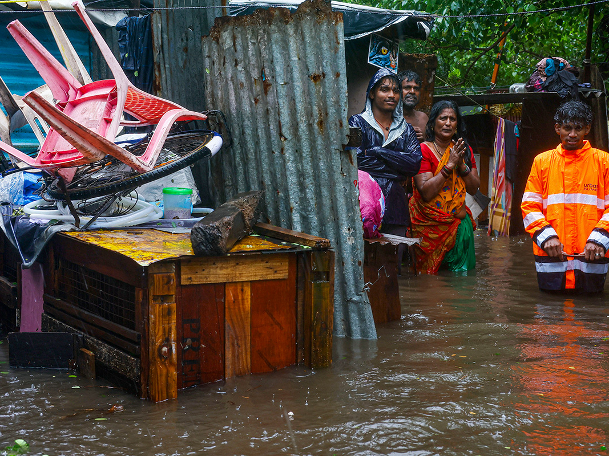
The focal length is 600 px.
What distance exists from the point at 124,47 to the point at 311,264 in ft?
11.6

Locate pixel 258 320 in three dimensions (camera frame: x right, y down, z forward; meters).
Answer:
(-0.24, 0.49, 3.20)

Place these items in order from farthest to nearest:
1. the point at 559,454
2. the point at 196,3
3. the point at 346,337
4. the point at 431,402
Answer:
1. the point at 196,3
2. the point at 346,337
3. the point at 431,402
4. the point at 559,454

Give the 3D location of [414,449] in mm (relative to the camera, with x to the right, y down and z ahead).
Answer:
(431, 867, 2335)

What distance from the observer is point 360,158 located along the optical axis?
530 centimetres

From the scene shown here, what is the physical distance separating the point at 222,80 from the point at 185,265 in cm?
186

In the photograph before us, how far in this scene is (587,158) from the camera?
5237 mm

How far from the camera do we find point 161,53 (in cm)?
518

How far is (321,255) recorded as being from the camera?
10.7 feet

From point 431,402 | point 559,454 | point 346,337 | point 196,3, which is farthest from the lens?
point 196,3

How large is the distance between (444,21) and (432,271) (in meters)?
5.04

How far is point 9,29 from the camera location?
365cm

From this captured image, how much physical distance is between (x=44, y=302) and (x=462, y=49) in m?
10.9

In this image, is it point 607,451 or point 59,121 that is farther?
point 59,121

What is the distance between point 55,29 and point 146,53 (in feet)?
4.99

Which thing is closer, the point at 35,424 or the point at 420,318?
the point at 35,424

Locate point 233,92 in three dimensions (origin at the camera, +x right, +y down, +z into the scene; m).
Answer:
(-0.51, -0.97, 4.27)

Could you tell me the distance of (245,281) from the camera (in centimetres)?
313

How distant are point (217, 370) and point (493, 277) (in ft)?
13.3

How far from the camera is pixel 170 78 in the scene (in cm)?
515

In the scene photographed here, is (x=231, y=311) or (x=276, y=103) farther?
(x=276, y=103)

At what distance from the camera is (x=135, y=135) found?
4.73 m

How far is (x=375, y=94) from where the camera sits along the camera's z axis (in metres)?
5.24
